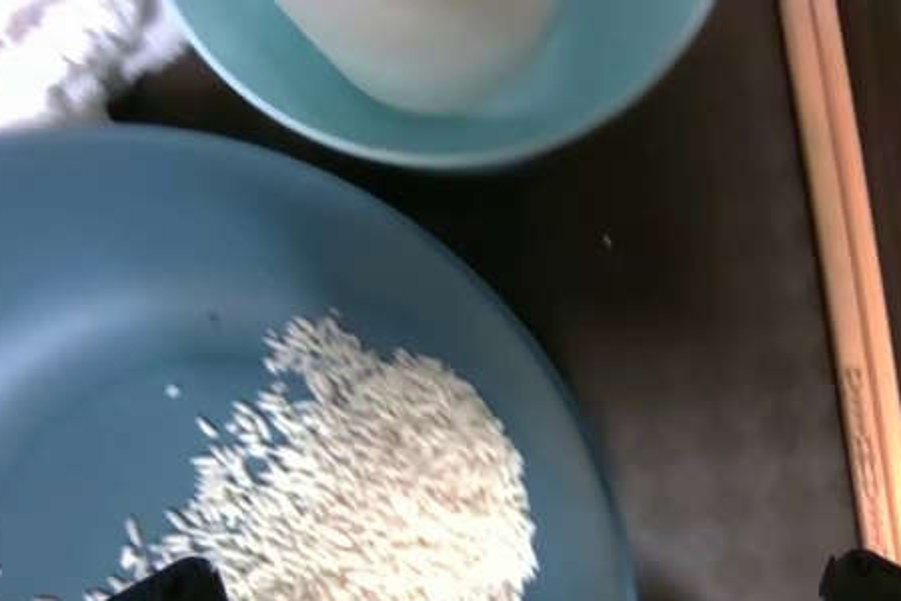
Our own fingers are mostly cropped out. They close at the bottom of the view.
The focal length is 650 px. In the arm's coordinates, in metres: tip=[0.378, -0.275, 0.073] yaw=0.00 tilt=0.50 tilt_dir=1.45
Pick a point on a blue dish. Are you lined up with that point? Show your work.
Blue dish: pixel (99, 257)
Going straight down, the gripper lands at: (498, 511)
Gap right in the picture ≈ -0.091 m
Gap up in the picture ≈ 0.058 m
Picture right, in the arm's axes = (cos(yaw), sin(yaw)) = (cos(0.00), sin(0.00)) = (1.000, 0.000)
Picture up, in the arm's axes = (-sin(yaw), cos(yaw)) = (0.000, 1.000)
Move = gap right × picture right + gap up × picture up = -0.091 × (1.000, 0.000) + 0.058 × (0.000, 1.000) = (-0.091, 0.058) m
Goal = tip + move = (0.378, -0.275) + (-0.091, 0.058) = (0.287, -0.217) m
Distance to move = √((-0.091)² + 0.058²) = 0.108 m
Lined up (within 0.02 m)? 0.108 ≥ 0.02, so no
